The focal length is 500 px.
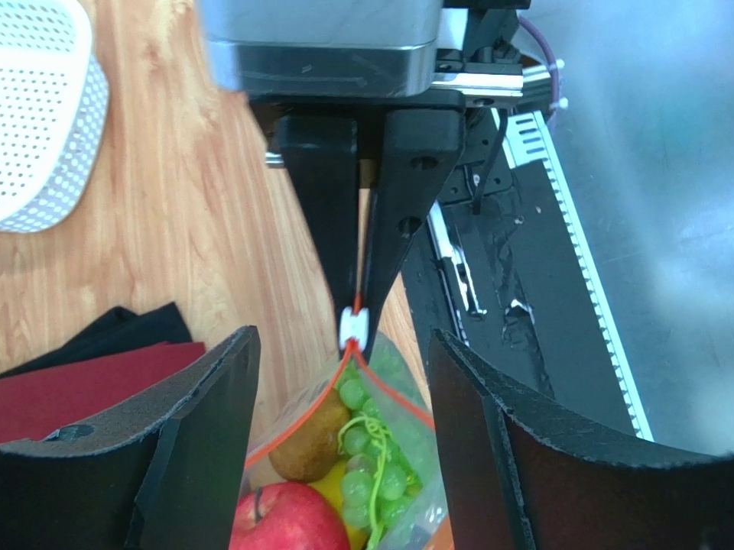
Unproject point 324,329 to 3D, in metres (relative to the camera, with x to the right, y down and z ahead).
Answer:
(-0.038, 0.049, 0.444)

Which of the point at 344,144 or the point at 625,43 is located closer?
the point at 344,144

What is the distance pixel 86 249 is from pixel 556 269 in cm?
44.1

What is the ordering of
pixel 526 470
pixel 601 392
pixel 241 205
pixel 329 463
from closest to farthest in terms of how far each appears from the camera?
pixel 526 470, pixel 329 463, pixel 601 392, pixel 241 205

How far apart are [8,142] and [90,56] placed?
153 millimetres

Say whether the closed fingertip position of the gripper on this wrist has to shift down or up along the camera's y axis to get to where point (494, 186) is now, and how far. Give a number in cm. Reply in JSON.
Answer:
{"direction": "up", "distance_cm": 10.2}

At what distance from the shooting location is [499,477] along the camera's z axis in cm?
8.1

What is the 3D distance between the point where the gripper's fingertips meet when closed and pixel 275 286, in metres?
0.32

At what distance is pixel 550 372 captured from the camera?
42.4 centimetres

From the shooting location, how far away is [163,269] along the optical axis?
46.2 cm

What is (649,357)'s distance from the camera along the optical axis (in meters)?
0.43

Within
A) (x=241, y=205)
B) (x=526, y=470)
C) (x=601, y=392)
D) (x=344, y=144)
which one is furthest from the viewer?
(x=241, y=205)

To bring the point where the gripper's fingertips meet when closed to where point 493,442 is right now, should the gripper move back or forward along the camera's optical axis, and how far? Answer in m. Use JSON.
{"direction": "back", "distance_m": 0.064}

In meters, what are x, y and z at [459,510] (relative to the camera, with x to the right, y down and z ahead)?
(0.020, 0.052, 0.109)

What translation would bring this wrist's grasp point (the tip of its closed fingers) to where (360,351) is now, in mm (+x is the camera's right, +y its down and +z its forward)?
(4, 12, 59)

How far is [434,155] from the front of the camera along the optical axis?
0.14m

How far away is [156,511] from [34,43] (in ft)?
1.99

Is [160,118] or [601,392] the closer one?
[601,392]

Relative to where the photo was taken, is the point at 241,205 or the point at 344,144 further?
the point at 241,205

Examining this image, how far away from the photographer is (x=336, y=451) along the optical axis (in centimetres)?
32.1

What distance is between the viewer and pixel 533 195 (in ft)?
1.52

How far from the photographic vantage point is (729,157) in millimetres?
469

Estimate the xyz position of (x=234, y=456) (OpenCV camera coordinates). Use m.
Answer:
(-0.031, 0.043, 0.114)

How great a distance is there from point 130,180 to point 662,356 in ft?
1.69

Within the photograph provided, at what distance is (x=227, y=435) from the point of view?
0.11 m

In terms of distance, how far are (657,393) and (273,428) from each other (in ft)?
1.05

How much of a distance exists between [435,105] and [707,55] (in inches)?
19.93
